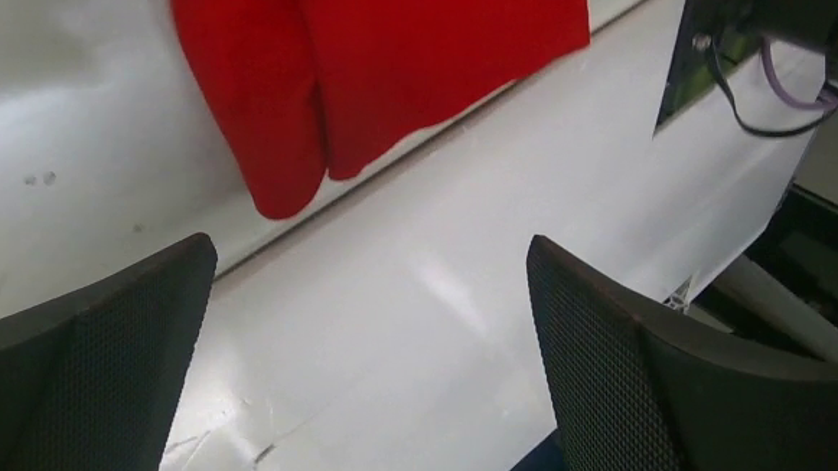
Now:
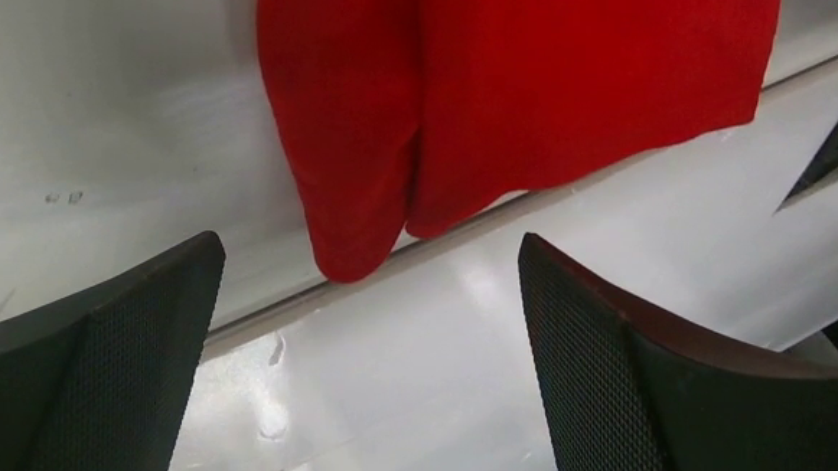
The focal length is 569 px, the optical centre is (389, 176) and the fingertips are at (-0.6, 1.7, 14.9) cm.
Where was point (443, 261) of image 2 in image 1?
[368, 206]
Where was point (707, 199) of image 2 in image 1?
[587, 127]
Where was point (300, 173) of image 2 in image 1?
[230, 136]
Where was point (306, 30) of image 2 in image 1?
[211, 10]
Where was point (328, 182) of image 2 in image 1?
[254, 136]
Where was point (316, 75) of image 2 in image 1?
[226, 46]
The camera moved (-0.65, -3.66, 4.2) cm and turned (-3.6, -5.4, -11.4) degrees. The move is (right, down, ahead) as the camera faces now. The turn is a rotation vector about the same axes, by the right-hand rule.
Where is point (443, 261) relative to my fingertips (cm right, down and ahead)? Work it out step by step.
In image 1: (368, 206)
Lens distortion: small
With the camera's turn undone = (368, 206) rotated by (3.6, 5.4, 11.4) degrees = (419, 171)
Parallax in y = 171 - 261 = -90 px
Pixels from centre = 171 - 176 = -5 px
Depth = (focal length * move down - pixels from centre * move ahead) / parallax = (569 * (-3.66) - (-5) * 4.2) / (-90) = (-2082.54 - (-21)) / (-90) = -2061.54 / (-90) = 22.9 cm
Right of the camera = (x - centre x) * depth / focal length = (443 - 389) * 22.9 / 569 = 2.2 cm
Down from the camera = (y - centre y) * depth / focal length = (261 - 176) * 22.9 / 569 = 3.4 cm
From the fingertips = (right, down, depth) - fingertips = (2.2, 3.4, 22.9) - (-0.6, 1.7, 14.9) = (2.8, 1.7, 8.0) cm
Would closing now pinch that exact spot? no
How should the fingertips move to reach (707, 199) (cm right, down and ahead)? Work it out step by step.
In image 1: (587, 127)
Lens distortion: small
With the camera's turn undone = (587, 127) rotated by (3.6, 5.4, 11.4) degrees = (660, 136)
Parallax in y = 136 - 199 = -63 px
Pixels from centre = 136 - 176 = -40 px
Depth = (focal length * move down - pixels from centre * move ahead) / parallax = (569 * (-3.66) - (-40) * 4.2) / (-63) = (-2082.54 - (-168)) / (-63) = -1914.54 / (-63) = 30.4 cm
Right of the camera: about 17.2 cm
Down from the camera: about 1.2 cm
From the fingertips = (right, down, depth) - fingertips = (17.2, 1.2, 30.4) - (-0.6, 1.7, 14.9) = (17.8, -0.5, 15.5) cm
Would closing now pinch that exact spot? no
